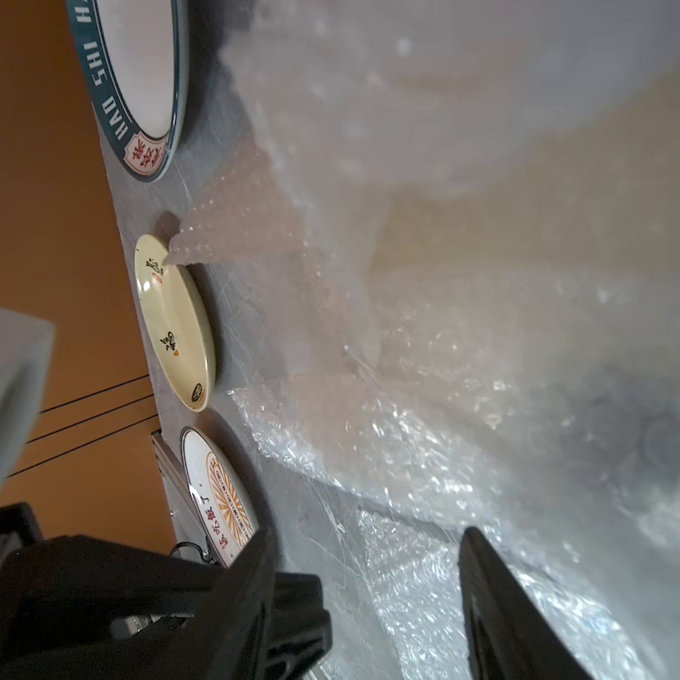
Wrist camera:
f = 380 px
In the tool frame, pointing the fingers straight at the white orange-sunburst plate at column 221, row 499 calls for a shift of 16.5 cm left and 25.6 cm down.
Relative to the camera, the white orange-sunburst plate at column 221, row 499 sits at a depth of 42.5 cm.
